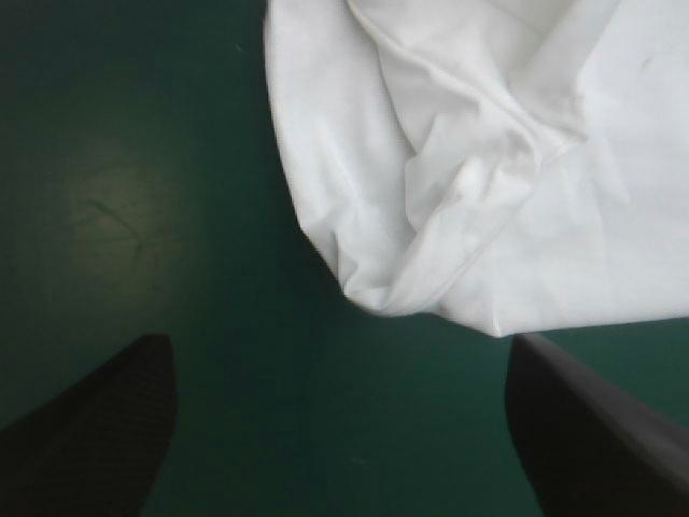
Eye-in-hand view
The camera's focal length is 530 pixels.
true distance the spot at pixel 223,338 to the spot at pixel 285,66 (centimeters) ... 11
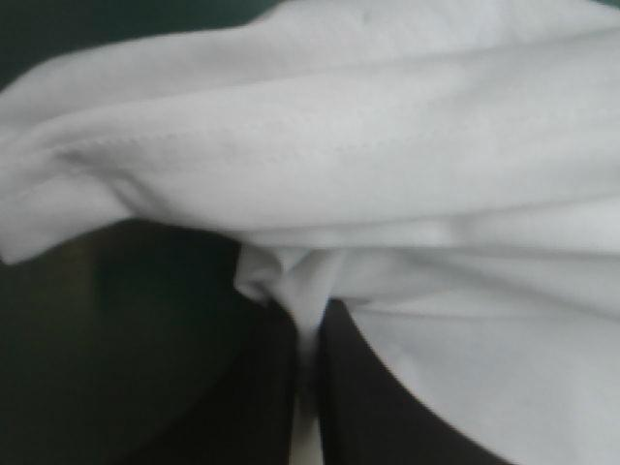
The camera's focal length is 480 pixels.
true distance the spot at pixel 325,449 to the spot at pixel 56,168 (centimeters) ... 8
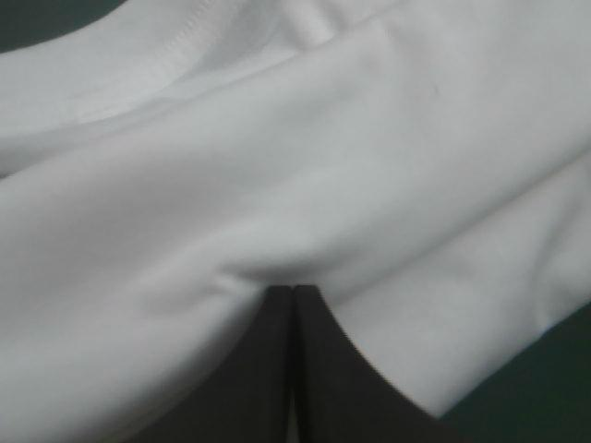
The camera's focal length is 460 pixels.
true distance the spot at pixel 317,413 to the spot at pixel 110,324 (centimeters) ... 7
